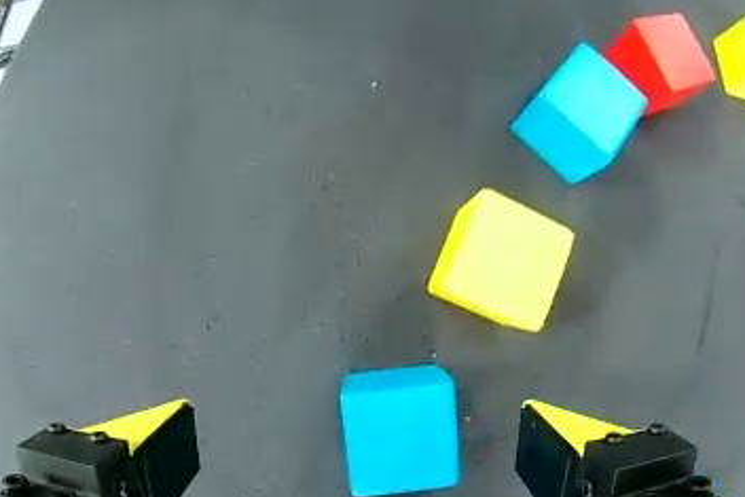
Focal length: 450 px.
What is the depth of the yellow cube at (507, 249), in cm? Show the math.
Actual span ≈ 3.1 cm
Endpoints: (480, 317), (526, 205)
Apparent span = sqrt((526 - 480)^2 + (317 - 205)^2) = 121 px
Distance = focal length * actual span / apparent span = 450 * 3.1 / 121 = 11.5 cm
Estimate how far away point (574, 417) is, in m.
0.088
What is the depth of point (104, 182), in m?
0.144
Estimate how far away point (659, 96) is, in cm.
13.0
